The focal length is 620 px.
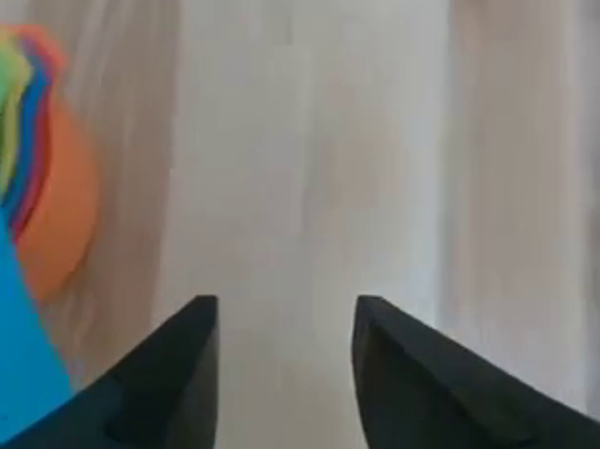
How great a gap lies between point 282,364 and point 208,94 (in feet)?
0.312

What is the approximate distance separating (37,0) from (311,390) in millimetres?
174

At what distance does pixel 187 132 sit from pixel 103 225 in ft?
0.140

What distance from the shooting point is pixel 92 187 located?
19.7cm

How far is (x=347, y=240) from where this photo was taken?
19.9 cm

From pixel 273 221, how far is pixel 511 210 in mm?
74

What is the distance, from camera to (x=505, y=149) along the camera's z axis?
0.205 m

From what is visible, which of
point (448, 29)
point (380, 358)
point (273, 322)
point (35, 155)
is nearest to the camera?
point (380, 358)

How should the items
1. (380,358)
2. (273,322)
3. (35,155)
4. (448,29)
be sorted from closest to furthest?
1. (380,358)
2. (35,155)
3. (273,322)
4. (448,29)

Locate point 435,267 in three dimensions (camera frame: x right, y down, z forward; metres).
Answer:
(0.041, 0.013, 0.197)

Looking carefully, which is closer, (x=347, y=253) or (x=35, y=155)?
(x=35, y=155)

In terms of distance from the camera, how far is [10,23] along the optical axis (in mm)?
223

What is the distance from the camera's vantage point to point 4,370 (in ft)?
0.430

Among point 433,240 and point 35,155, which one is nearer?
point 35,155

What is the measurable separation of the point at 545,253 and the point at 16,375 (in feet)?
0.505

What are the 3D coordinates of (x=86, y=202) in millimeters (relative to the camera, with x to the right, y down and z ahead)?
(-68, -7, 190)

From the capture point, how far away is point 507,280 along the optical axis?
0.195 meters

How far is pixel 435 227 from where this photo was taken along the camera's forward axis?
0.200m

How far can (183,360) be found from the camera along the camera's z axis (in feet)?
0.254

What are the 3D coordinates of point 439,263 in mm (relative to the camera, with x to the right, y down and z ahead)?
(42, 12, 197)

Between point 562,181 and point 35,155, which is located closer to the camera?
point 35,155

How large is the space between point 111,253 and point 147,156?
0.036 m

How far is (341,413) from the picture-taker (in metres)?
0.186
